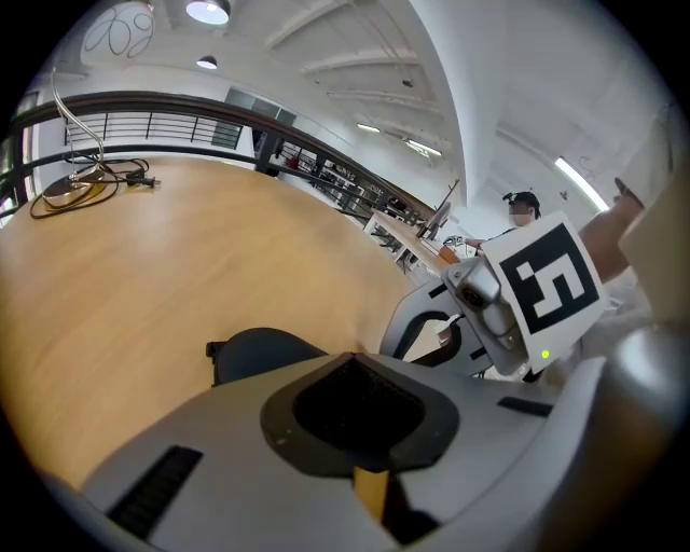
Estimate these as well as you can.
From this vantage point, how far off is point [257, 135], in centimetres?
357.4 centimeters.

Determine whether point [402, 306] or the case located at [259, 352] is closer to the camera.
The case located at [259, 352].

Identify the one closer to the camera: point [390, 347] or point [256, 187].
Point [390, 347].

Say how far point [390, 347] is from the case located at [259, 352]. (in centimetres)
11.5 centimeters.

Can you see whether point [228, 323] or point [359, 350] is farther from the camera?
Point [359, 350].

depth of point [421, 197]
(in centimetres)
499.8 centimeters.

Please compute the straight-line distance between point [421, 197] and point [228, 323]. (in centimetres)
617.4 centimeters.

